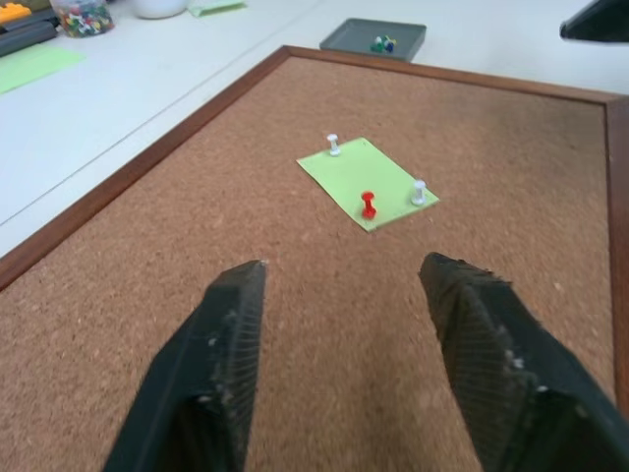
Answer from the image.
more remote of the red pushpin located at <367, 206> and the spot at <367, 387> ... red pushpin located at <367, 206>
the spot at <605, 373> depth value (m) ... 0.14
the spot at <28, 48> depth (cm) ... 45
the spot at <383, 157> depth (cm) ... 24
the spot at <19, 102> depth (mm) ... 349
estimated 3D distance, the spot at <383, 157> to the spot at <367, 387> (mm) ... 147
